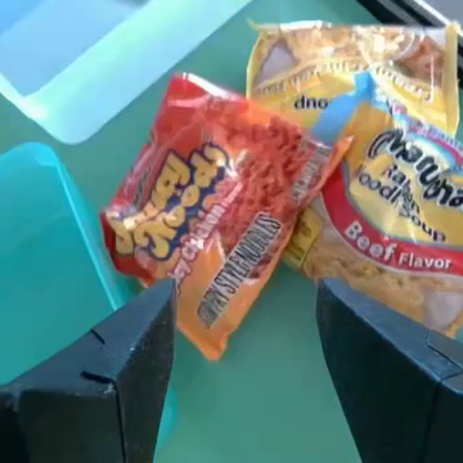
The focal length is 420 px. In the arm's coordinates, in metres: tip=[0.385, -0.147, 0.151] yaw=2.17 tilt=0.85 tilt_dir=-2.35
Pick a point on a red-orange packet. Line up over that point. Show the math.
Red-orange packet: at (232, 169)
Spot straight below the gripper: (286, 379)
Offset right in the picture: about -0.019 m
Offset up in the picture: about 0.104 m
Picture right, in the arm's axes = (cos(yaw), sin(yaw)) = (cos(2.17), sin(2.17)) = (-0.564, 0.826)
Picture up, in the arm's axes = (-sin(yaw), cos(yaw)) = (-0.826, -0.564)
Move = offset right * picture right + offset up * picture up = -0.019 * (-0.564, 0.826) + 0.104 * (-0.826, -0.564) = (-0.075, -0.074) m
Target = tip + move = (0.385, -0.147) + (-0.075, -0.074) = (0.310, -0.221) m
Length of the move = sqrt((-0.075)^2 + (-0.074)^2) = 0.105 m
Lined up before the move (within 0.02 m)? 0.105 >= 0.02, so no
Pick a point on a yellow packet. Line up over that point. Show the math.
Yellow packet: at (311, 53)
Spot straight below the gripper: (286, 379)
Offset right in the picture: about 0.034 m
Offset up in the picture: about 0.203 m
Picture right, in the arm's axes = (cos(yaw), sin(yaw)) = (cos(2.17), sin(2.17)) = (-0.564, 0.826)
Picture up, in the arm's axes = (-sin(yaw), cos(yaw)) = (-0.826, -0.564)
Move = offset right * picture right + offset up * picture up = 0.034 * (-0.564, 0.826) + 0.203 * (-0.826, -0.564) = (-0.187, -0.086) m
Target = tip + move = (0.385, -0.147) + (-0.187, -0.086) = (0.198, -0.233) m
Length of the move = sqrt((-0.187)^2 + (-0.086)^2) = 0.206 m
Lined up before the move (within 0.02 m)? 0.206 >= 0.02, so no
